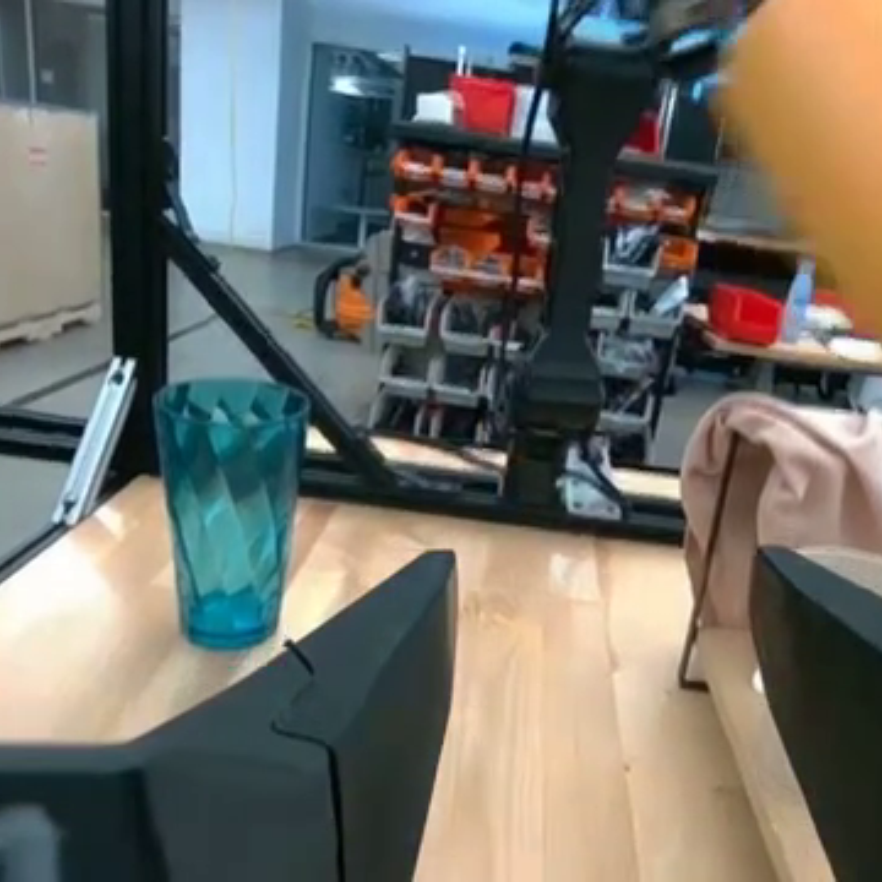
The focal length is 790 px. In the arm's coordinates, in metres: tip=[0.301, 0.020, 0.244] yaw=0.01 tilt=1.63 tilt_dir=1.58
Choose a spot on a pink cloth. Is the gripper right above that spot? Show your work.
Pink cloth: at (861, 481)
Spot straight below the gripper: below the picture
Error right in the picture: about 0.186 m
Error up in the picture: about 0.310 m
Picture right, in the arm's axes = (cos(yaw), sin(yaw)) = (cos(0.01), sin(0.01)) = (1.000, 0.010)
Picture up, in the arm's axes = (-sin(yaw), cos(yaw)) = (-0.010, 1.000)
Move = error right * picture right + error up * picture up = 0.186 * (1.000, 0.010) + 0.310 * (-0.010, 1.000) = (0.183, 0.312) m
Goal = tip + move = (0.301, 0.020) + (0.183, 0.312) = (0.484, 0.332) m
Length of the move = sqrt(0.183^2 + 0.312^2) = 0.362 m
Lined up (within 0.02 m)? 0.362 >= 0.02, so no
